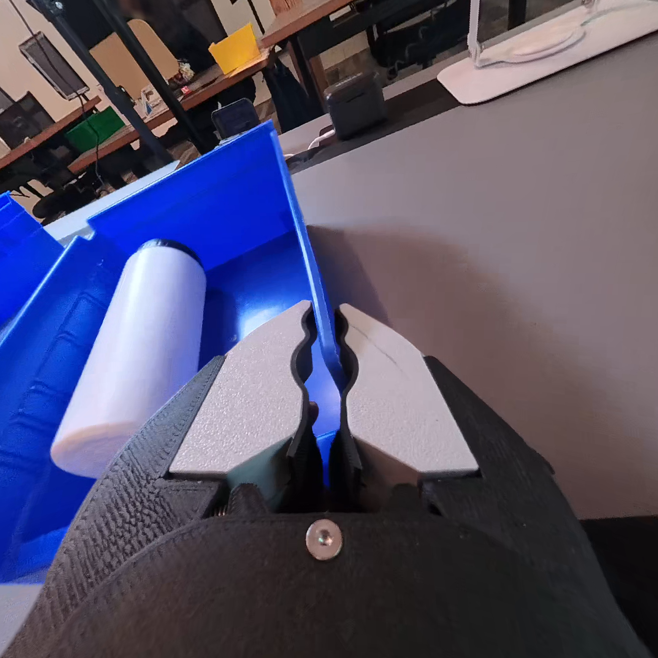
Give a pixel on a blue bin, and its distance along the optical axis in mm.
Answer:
(216, 217), 324 mm

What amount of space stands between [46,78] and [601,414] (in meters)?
3.27

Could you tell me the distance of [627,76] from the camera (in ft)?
0.96

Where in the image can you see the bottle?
[132,355]

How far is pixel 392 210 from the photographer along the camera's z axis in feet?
0.99

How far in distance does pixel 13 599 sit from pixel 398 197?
1.410 feet

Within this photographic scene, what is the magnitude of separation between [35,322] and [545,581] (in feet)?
0.97

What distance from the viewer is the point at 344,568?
0.05 metres

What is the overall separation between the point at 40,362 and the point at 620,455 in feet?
1.09

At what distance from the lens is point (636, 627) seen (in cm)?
9.5

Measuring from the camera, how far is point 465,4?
1455 mm

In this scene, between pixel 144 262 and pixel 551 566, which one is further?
pixel 144 262

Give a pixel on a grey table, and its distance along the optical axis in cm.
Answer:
(516, 240), 22.5 cm

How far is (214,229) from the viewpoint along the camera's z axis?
332mm

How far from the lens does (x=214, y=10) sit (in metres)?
1.96

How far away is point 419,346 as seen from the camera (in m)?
0.20

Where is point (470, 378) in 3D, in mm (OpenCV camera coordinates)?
(81, 28, 177)

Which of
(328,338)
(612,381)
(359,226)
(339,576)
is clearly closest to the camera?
(339,576)

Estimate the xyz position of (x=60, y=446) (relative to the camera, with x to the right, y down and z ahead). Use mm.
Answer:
(-137, 60, 155)

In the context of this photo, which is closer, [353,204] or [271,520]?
[271,520]
